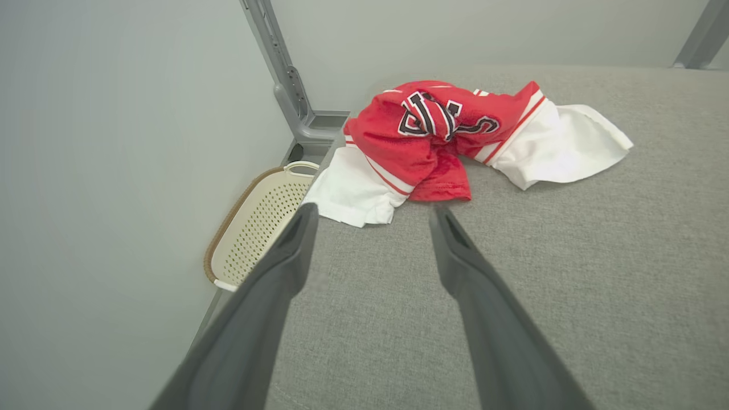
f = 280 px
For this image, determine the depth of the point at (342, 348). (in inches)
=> 8.5 in.
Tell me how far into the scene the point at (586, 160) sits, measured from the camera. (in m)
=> 0.255 m.
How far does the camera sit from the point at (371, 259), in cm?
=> 25.2 cm.
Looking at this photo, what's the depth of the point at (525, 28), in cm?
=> 61.1 cm.
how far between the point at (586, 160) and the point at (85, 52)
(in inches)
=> 23.5 in.
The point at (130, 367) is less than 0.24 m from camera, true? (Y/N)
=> N.
